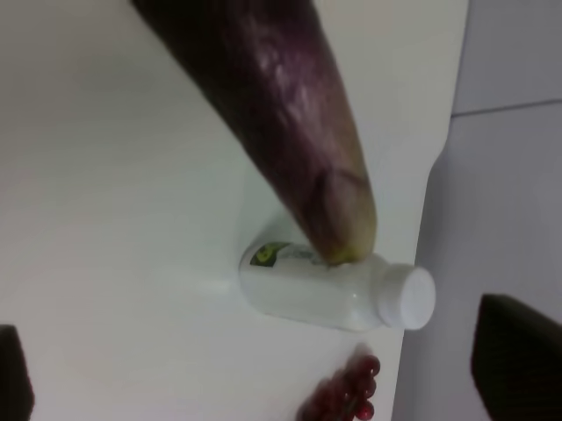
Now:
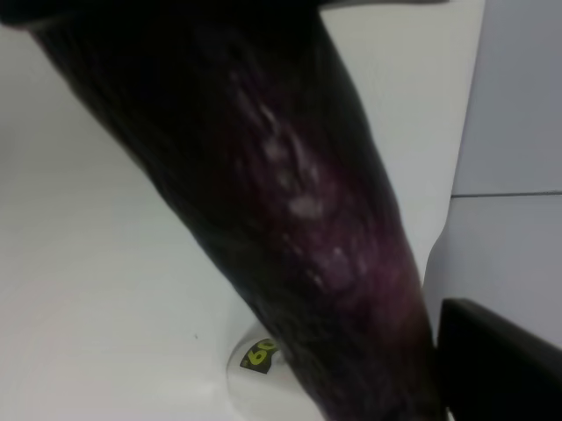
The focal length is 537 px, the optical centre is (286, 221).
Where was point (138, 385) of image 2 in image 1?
[128, 295]
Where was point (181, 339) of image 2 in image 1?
[163, 256]
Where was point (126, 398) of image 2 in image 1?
[119, 307]
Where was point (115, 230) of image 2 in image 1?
[92, 158]
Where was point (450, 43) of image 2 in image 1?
out of view
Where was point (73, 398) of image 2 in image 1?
[71, 306]
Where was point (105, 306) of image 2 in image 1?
[91, 226]
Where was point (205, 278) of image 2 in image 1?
[180, 201]
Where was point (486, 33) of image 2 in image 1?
out of view
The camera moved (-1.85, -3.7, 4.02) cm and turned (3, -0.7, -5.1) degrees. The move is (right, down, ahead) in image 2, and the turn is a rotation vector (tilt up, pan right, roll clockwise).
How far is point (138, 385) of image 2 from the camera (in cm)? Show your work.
Same point in image 1: (128, 295)
Lens distortion: small
Corrected for the turn = (128, 295) rotated by (-3, 0.7, 5.1) degrees = (127, 309)
Parallax in y = 309 - 385 = -76 px
Pixels from centre = 309 - 221 = 88 px
Depth = (focal length · move down - pixels from centre · move ahead) / parallax = (537 · (-3.7) - 88 · 4.02) / (-76) = (-1986.9 - 353.76) / (-76) = -2340.66 / (-76) = 30.8 cm
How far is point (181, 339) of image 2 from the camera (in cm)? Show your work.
Same point in image 1: (163, 256)
Lens distortion: small
Corrected for the turn = (163, 256) rotated by (-3, 0.7, 5.1) degrees = (165, 273)
Parallax in y = 273 - 339 = -66 px
Pixels from centre = 273 - 221 = 52 px
Depth = (focal length · move down - pixels from centre · move ahead) / parallax = (537 · (-3.7) - 52 · 4.02) / (-66) = (-1986.9 - 209.04) / (-66) = -2195.94 / (-66) = 33.3 cm
